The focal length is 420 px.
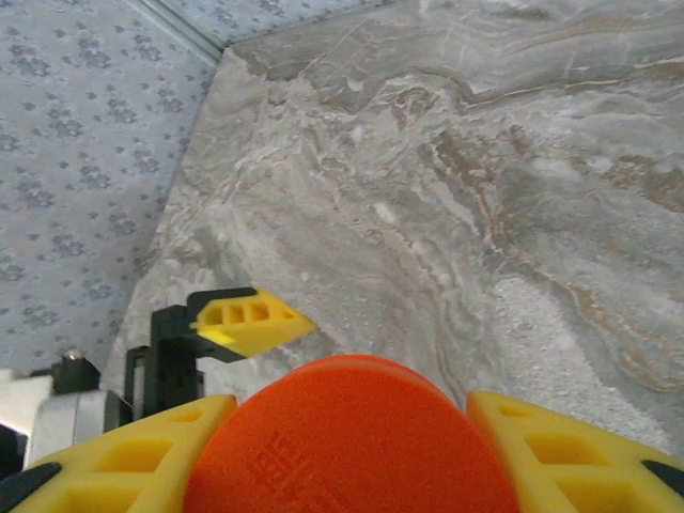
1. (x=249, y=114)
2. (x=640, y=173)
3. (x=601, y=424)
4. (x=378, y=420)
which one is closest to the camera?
(x=378, y=420)

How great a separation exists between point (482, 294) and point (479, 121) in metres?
0.162

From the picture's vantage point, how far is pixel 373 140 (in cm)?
45.5

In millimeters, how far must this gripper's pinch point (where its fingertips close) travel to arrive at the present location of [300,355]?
350

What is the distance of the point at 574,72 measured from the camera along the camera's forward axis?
1.121 ft

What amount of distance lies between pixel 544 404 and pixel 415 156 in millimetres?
249

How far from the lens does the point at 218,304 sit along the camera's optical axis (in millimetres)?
230

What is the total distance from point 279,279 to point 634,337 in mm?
340

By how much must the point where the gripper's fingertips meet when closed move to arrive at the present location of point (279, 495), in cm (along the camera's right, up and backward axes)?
(-1.0, 0.1, 3.3)

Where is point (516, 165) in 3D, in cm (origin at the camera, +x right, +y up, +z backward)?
(14.6, 7.7, -35.0)

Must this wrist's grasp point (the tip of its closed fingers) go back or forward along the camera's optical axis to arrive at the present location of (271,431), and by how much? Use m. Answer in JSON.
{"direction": "back", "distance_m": 0.030}

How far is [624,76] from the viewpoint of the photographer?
31.8 centimetres

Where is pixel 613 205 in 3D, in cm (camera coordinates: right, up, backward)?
(19.5, 3.7, -29.8)

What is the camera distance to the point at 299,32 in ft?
1.972

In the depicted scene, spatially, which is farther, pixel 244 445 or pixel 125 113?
pixel 125 113

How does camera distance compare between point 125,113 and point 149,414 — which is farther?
point 125,113

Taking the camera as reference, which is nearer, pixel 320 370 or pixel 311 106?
pixel 320 370

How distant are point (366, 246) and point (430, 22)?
25.8cm

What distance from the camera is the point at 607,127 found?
1.032ft

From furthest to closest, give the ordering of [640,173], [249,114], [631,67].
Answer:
[249,114] > [631,67] > [640,173]

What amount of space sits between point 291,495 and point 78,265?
2.436 feet

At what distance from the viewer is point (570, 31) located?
35.4cm

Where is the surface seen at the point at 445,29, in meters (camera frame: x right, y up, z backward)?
(0.108, 0.241, -0.438)

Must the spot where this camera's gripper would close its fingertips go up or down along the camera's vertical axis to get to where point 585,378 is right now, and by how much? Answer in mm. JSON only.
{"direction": "down", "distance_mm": 47}

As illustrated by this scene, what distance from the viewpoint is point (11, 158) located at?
58.3 cm

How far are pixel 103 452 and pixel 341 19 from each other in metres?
0.595

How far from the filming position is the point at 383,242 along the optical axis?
0.411 metres
